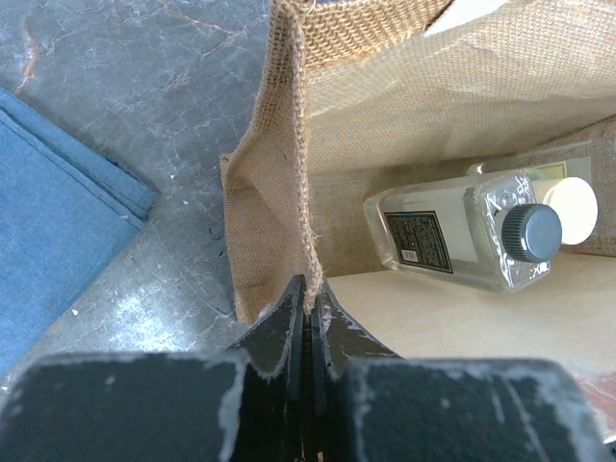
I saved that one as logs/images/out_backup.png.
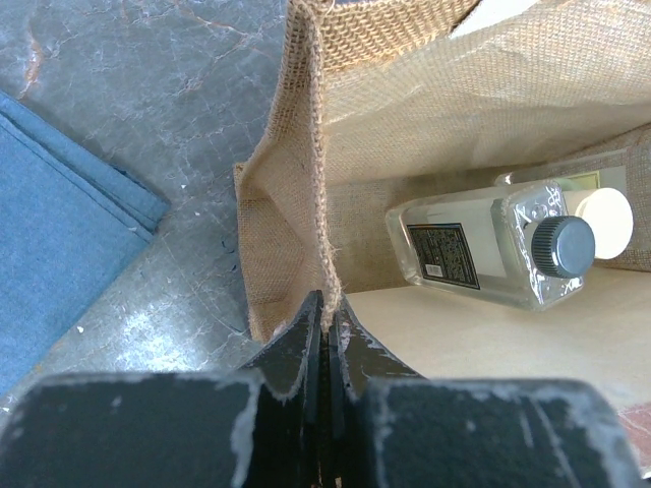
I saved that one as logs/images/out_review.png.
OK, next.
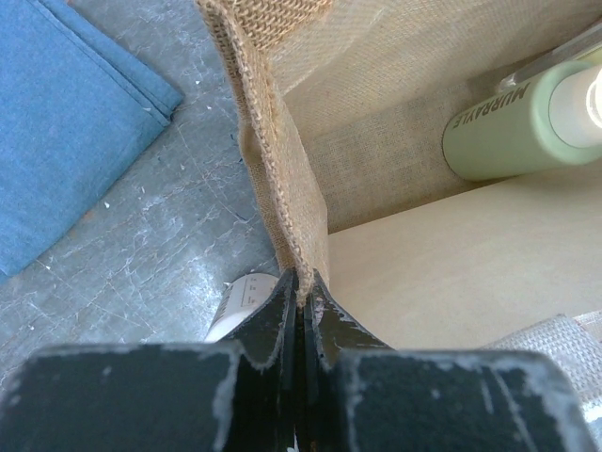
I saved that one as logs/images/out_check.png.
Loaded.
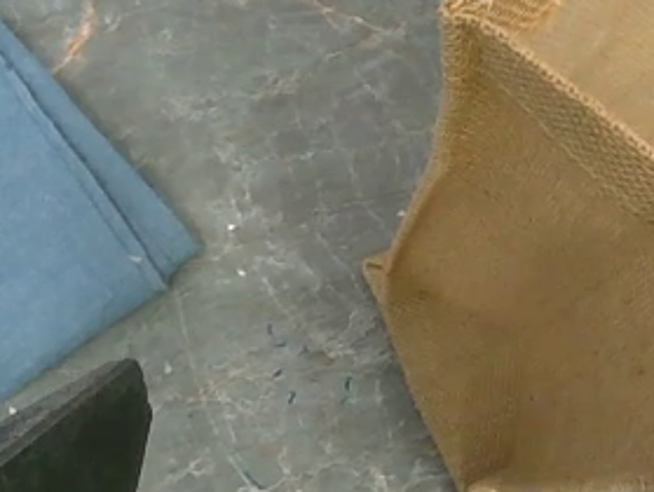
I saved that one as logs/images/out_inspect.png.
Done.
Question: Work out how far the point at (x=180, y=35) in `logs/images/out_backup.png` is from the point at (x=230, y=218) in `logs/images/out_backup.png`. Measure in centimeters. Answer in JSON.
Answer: {"estimate_cm": 16.3}

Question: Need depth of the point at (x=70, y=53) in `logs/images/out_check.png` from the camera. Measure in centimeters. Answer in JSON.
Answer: {"estimate_cm": 28.1}

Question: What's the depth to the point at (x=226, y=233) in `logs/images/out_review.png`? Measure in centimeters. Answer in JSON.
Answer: {"estimate_cm": 33.0}

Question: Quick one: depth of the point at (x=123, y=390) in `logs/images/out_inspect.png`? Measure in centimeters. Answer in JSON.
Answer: {"estimate_cm": 14.0}

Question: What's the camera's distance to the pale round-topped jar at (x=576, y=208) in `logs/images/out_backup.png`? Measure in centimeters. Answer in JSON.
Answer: {"estimate_cm": 26.3}

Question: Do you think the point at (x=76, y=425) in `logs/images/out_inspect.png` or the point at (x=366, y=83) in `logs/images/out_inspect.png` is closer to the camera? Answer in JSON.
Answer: {"estimate": "point at (x=76, y=425) in `logs/images/out_inspect.png`"}

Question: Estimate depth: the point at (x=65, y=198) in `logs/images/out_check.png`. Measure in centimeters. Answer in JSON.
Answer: {"estimate_cm": 29.0}

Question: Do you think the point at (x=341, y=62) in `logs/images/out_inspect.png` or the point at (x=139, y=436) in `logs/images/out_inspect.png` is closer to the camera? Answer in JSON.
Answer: {"estimate": "point at (x=139, y=436) in `logs/images/out_inspect.png`"}

